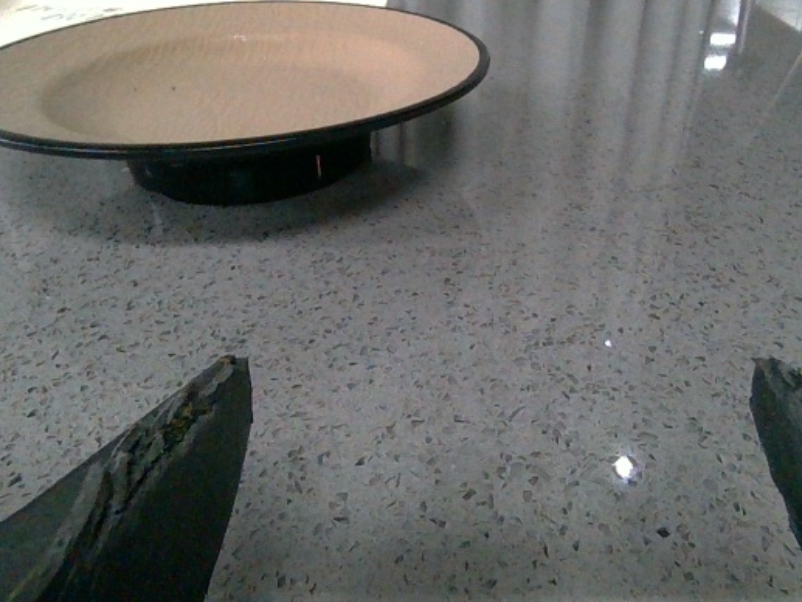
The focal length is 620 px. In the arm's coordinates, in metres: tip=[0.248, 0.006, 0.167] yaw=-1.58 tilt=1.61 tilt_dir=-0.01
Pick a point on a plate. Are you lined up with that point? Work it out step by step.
Plate: pixel (219, 76)
Going straight down, the gripper lands at: (483, 566)
Offset right in the picture ≈ -0.128 m
Offset up in the picture ≈ 0.258 m
Picture right, in the arm's axes = (cos(yaw), sin(yaw)) = (cos(-1.58), sin(-1.58)) = (-0.009, -1.000)
Picture up, in the arm's axes = (-sin(yaw), cos(yaw)) = (1.000, -0.009)
Move = offset right × picture right + offset up × picture up = -0.128 × (-0.009, -1.000) + 0.258 × (1.000, -0.009) = (0.259, 0.126) m
Goal = tip + move = (0.248, 0.006) + (0.259, 0.126) = (0.507, 0.132) m
Length of the move = √(0.259² + 0.126²) = 0.288 m
Lined up (within 0.02 m)? 0.288 ≥ 0.02, so no
